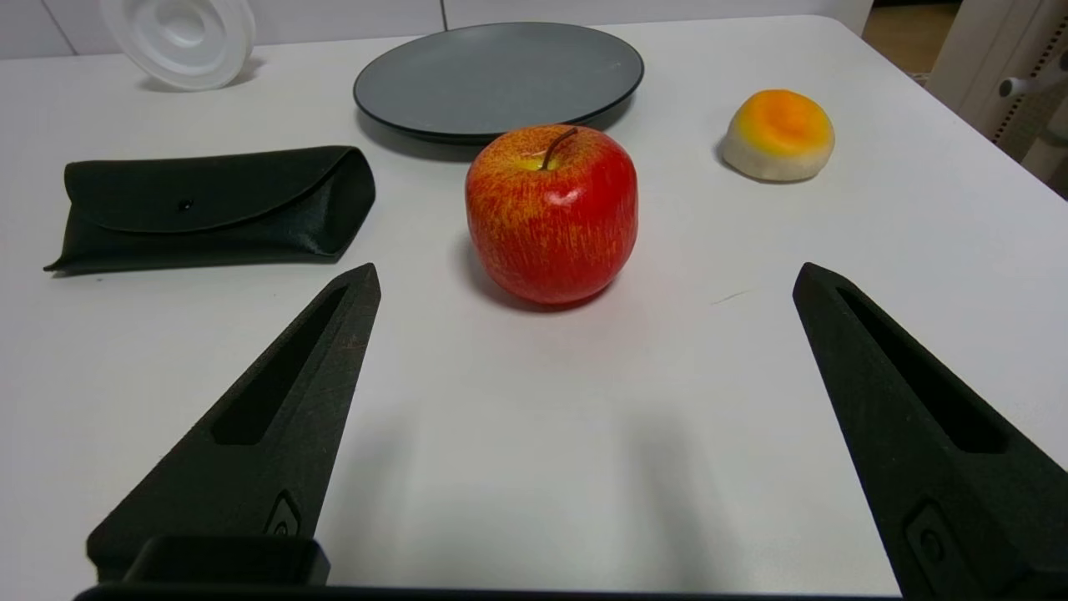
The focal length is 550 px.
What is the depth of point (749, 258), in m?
0.286
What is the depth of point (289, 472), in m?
0.081
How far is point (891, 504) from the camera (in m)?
0.088
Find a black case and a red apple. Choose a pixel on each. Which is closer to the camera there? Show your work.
Black case: pixel (208, 205), depth ≈ 29.7 cm
Red apple: pixel (550, 213), depth ≈ 21.9 cm
Comparison: 21.9 < 29.7
Closer to the camera: red apple
